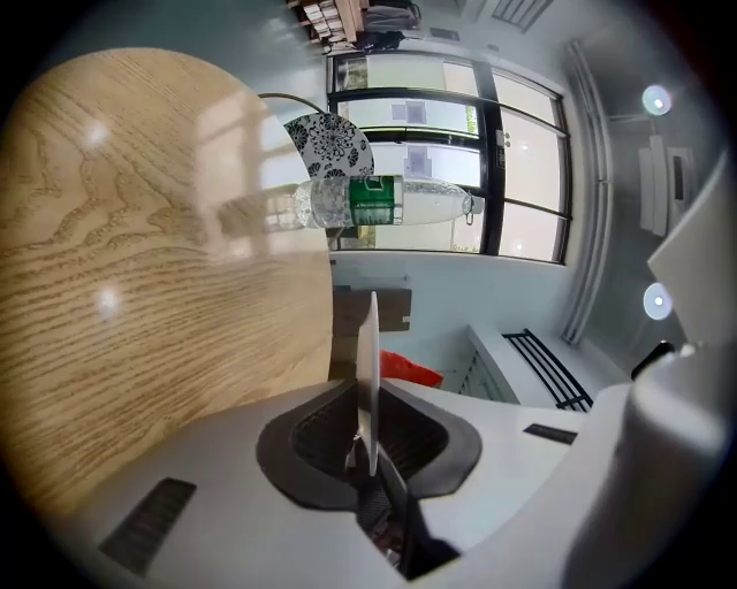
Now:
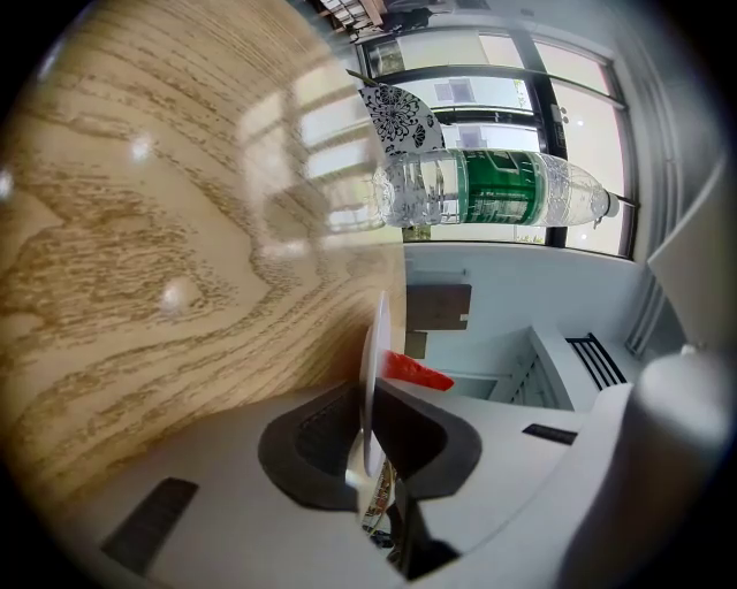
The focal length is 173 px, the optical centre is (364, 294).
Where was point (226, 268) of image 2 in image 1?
[213, 233]
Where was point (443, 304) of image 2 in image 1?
[387, 307]
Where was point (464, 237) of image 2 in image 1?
[404, 246]
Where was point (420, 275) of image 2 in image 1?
[366, 280]
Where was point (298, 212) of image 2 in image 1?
[242, 216]
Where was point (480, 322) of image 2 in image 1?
[421, 323]
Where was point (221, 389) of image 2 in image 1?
[204, 275]
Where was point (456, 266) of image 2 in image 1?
[398, 272]
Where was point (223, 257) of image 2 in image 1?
[213, 229]
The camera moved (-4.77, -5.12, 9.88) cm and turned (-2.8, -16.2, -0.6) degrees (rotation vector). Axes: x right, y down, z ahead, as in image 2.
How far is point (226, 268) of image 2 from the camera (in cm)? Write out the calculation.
Match in image 1: (213, 233)
Lens distortion: too large to triangulate
Depth by eye ≈ 4.4 cm
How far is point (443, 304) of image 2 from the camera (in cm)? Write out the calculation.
Match in image 1: (387, 307)
Lens distortion: small
Corrected for the turn = (387, 307) rotated by (2.8, 16.2, 0.6) degrees = (440, 300)
Parallax in y = 300 - 304 = -4 px, too small to triangulate
Depth by eye ≈ 209.0 cm
